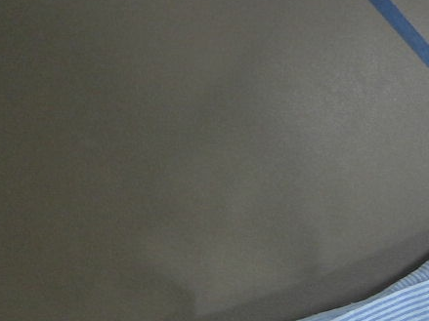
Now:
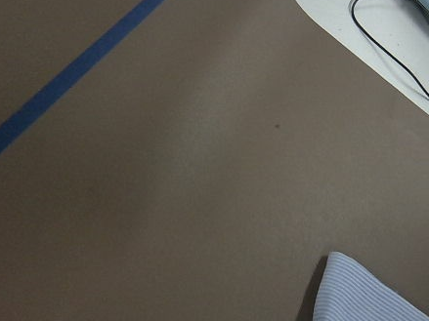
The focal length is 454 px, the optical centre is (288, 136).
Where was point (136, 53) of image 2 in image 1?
out of view
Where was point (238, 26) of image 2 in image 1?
out of view
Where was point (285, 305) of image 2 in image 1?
out of view
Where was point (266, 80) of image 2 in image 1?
out of view
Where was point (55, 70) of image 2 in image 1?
out of view
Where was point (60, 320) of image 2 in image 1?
out of view
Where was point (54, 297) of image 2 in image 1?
out of view
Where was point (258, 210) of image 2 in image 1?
out of view
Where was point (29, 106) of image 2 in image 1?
out of view
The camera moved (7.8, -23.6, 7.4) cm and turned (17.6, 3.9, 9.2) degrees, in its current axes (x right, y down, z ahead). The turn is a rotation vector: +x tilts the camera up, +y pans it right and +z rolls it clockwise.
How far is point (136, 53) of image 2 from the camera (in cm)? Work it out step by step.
Same point in image 1: out of view, so can't triangulate
Depth ~ 29.2 cm
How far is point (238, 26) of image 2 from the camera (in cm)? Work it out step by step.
Same point in image 1: out of view, so can't triangulate
Depth ~ 34.6 cm
